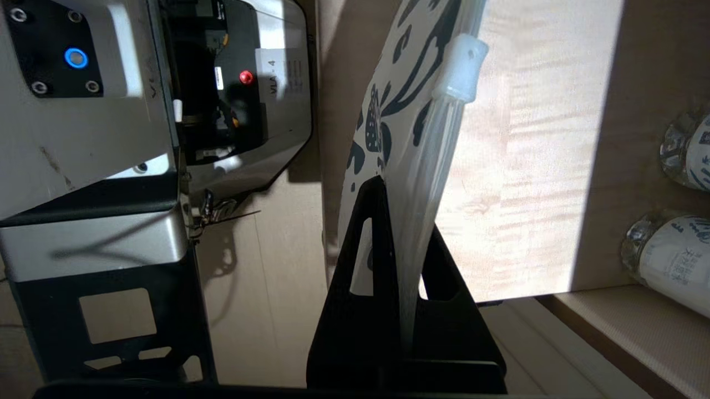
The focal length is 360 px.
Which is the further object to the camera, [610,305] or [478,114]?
[610,305]

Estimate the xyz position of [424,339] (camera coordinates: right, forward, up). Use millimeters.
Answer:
(13, 69, -27)

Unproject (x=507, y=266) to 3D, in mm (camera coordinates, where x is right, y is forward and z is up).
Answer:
(123, 291, -56)

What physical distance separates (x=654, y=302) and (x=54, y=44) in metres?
0.523

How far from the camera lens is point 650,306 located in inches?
11.12

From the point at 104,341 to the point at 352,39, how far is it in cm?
36.2

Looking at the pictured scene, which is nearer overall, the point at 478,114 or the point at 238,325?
the point at 478,114

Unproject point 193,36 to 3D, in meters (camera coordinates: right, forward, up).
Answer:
(-0.310, 0.683, 0.308)

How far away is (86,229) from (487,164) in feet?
1.096

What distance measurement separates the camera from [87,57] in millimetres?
293

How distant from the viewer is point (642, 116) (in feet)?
0.899

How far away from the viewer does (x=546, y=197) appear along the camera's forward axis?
0.915 feet

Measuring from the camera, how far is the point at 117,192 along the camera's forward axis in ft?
1.026

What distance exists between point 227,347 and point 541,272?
1021 millimetres

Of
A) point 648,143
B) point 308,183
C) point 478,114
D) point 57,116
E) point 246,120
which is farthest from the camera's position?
point 308,183

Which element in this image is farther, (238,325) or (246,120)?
(238,325)

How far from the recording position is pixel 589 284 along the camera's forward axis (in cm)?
31.0

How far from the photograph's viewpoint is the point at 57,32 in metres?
0.285

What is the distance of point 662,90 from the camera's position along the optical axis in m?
0.271

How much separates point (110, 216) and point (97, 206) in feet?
0.044

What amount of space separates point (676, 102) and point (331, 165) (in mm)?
271

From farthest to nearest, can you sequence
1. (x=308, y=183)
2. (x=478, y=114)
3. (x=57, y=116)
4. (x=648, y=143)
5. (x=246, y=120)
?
(x=308, y=183) > (x=246, y=120) > (x=648, y=143) > (x=478, y=114) > (x=57, y=116)

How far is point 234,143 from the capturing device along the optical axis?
30.14 inches
